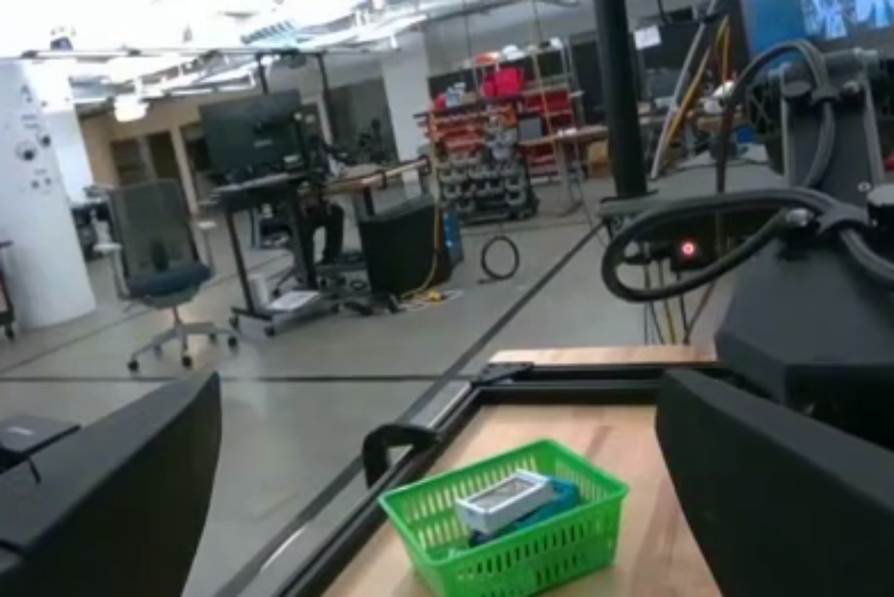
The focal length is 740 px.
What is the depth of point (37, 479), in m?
0.070
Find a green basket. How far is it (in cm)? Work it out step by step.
Location: (485, 577)
Opposite edges: (414, 562), (618, 481)
Size in the image = √((618 − 414)² + (562 − 481)²) = 219 px
True size ≈ 15.6 cm
Depth = focal length × true size ÷ size in the image = 740 × 15.6 ÷ 219 = 52.7 cm
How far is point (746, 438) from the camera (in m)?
0.085
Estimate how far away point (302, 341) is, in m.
4.514
